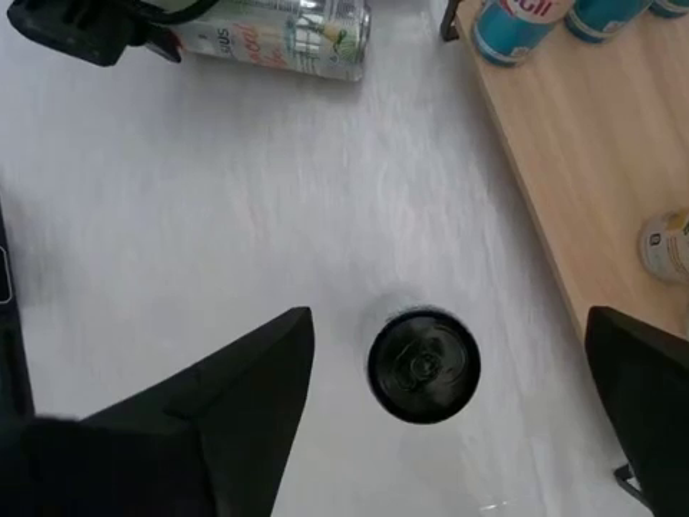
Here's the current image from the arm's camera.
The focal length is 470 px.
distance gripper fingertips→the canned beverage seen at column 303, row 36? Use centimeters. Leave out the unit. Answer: 29
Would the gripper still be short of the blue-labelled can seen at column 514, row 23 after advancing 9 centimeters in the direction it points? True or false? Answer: true
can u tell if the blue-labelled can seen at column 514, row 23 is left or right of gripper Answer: right
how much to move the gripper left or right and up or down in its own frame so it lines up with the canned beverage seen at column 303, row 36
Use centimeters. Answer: left by 9; up by 9
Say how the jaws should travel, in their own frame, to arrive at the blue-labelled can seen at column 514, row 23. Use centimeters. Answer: right by 6; up by 9; forward by 23
